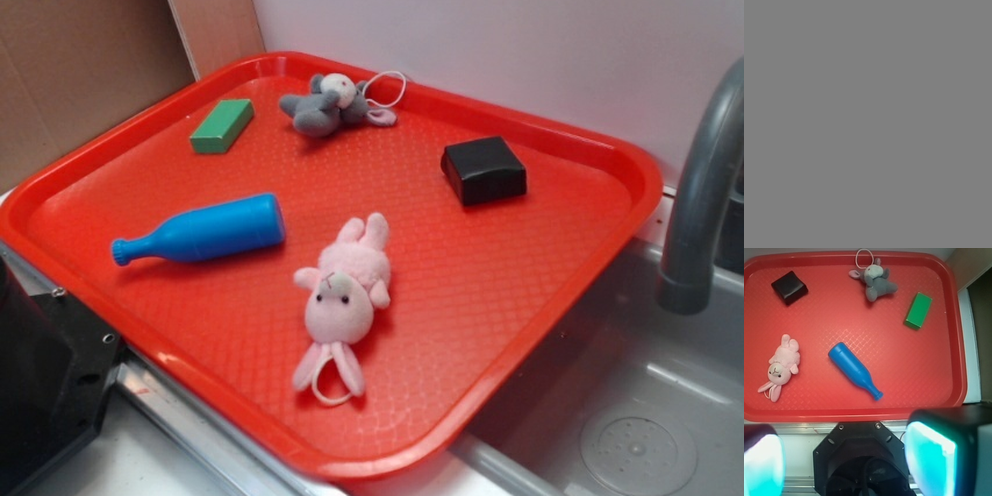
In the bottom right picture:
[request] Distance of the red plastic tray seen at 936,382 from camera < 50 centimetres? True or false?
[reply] True
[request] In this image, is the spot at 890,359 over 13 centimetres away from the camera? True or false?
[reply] True
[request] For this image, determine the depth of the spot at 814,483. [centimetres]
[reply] 25.8
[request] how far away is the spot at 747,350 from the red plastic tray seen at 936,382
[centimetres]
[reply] 34.6
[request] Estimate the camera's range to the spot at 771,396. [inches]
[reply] 10.4
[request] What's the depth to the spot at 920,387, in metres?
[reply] 0.314
